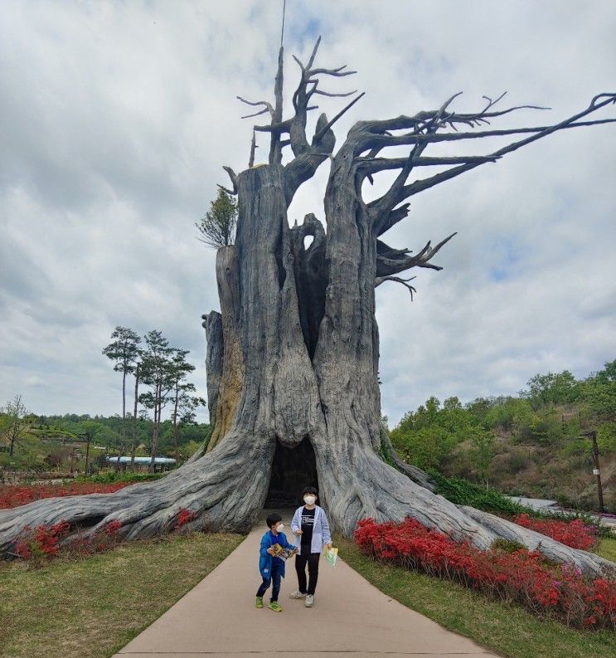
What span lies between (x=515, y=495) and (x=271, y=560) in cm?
2565

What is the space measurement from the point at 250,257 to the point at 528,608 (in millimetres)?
9927

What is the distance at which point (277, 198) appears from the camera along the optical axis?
1302 cm

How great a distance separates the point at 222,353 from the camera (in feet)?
45.5

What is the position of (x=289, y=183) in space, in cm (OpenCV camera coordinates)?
(-55, -438, 1449)

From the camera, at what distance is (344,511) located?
8695mm

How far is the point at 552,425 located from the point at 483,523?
33.3 m

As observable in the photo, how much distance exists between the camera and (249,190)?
43.7 ft

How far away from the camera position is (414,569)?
6160 millimetres

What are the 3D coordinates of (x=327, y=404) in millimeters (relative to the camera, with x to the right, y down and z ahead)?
(438, 1733, 11016)

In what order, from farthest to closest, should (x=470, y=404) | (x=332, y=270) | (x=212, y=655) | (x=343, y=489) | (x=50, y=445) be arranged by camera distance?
(x=470, y=404) > (x=50, y=445) > (x=332, y=270) > (x=343, y=489) > (x=212, y=655)

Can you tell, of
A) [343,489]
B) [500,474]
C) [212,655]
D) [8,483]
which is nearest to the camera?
[212,655]

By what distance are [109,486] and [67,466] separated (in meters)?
33.9

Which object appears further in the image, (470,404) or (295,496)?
(470,404)

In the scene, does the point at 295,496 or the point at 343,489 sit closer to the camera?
the point at 343,489

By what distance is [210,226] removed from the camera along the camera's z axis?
1519cm

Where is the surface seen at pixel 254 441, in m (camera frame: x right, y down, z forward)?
(-1.20, 2.51, 10.66)

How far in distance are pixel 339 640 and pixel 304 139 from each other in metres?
13.9

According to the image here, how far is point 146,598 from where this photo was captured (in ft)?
16.3

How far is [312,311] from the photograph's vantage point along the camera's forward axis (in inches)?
532

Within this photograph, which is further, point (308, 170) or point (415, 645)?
point (308, 170)

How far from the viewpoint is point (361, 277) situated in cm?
1245

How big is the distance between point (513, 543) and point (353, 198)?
29.7ft
